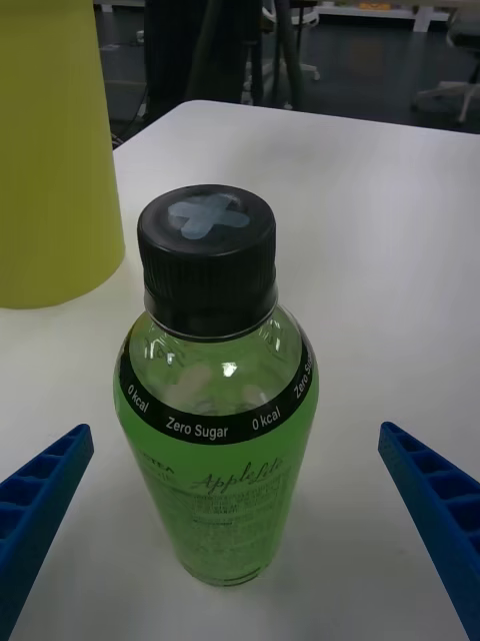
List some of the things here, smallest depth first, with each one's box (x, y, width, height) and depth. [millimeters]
- green bottle: [114, 185, 204, 401]; 95 mm
- yellow-green container: [0, 0, 124, 307]; 325 mm

